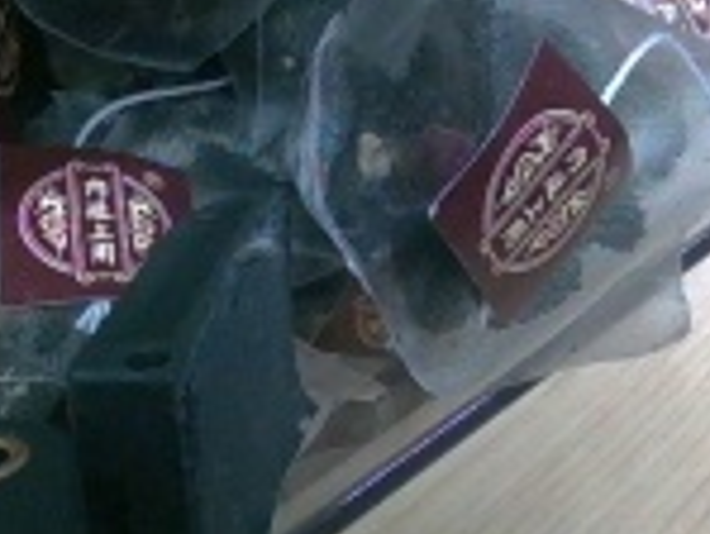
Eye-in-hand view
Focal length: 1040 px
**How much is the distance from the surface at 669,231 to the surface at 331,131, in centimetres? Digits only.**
3.6

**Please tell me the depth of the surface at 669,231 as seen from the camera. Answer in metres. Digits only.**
0.103

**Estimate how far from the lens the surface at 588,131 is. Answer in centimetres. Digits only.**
9.2

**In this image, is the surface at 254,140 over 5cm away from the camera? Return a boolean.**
True

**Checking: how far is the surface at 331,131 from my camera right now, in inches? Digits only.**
3.8

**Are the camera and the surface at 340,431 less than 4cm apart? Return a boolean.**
False

